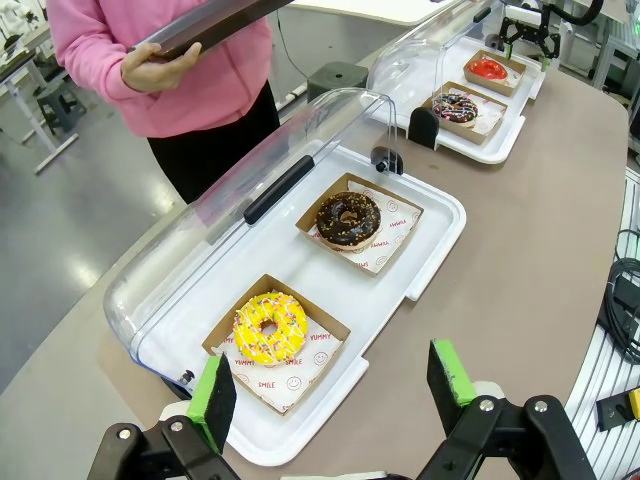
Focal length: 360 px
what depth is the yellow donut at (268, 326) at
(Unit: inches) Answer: About 17.5 inches.
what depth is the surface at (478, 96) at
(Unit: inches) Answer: It's 26.0 inches away.
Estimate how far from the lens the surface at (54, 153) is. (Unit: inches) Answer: Looks like 88.1 inches.
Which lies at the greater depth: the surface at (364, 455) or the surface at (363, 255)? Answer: I'd go with the surface at (363, 255).
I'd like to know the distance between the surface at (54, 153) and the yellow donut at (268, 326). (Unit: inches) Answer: Looks like 110.9 inches.
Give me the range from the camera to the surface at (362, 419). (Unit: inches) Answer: It's roughly 15.6 inches from the lens.
